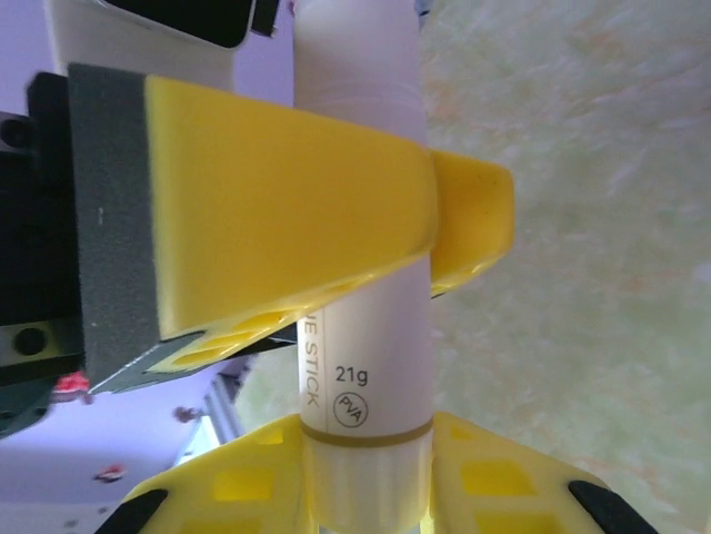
[request] Estimate the camera's range to pixel (362, 386).
[reply] about 6.9 cm
[request] What depth does the camera see the glue stick at pixel (361, 367) at?
[reply] about 6.9 cm
[request] Identify the one closer to the camera: pixel (681, 175) or pixel (74, 457).
[reply] pixel (681, 175)
[request] How much extra depth does pixel (637, 401) have over pixel (10, 338)?
[reply] about 17.7 cm
